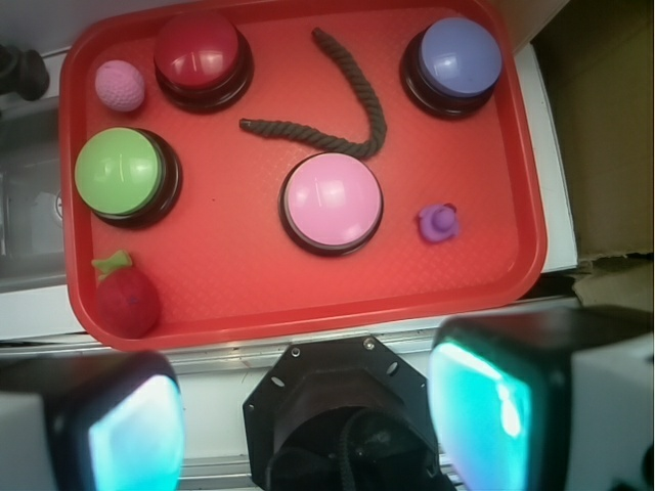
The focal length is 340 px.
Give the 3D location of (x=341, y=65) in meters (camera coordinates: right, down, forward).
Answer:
(0.027, -0.163, 0.293)

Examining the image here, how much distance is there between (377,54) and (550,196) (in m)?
0.21

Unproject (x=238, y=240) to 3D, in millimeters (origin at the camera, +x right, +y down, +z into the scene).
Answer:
(-61, -8, 287)

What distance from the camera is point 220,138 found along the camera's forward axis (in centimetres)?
29.2

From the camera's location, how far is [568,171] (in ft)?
0.98

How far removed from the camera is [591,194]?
0.28m

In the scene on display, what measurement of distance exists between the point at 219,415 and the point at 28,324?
0.19 m

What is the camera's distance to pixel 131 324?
0.25 m

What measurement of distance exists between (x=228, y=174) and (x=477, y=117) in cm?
22.8

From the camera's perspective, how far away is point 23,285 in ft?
0.94

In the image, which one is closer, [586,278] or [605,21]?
[605,21]

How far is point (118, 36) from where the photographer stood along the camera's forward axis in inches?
11.51

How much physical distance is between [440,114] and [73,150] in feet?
1.05

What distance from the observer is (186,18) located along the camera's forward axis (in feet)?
0.88

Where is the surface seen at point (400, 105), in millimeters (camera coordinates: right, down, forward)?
(80, -129, 296)

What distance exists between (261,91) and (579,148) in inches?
11.47

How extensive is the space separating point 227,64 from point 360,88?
0.372 feet

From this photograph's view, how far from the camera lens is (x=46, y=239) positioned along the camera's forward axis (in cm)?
28.8

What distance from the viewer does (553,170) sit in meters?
0.30

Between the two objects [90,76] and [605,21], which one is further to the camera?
[90,76]
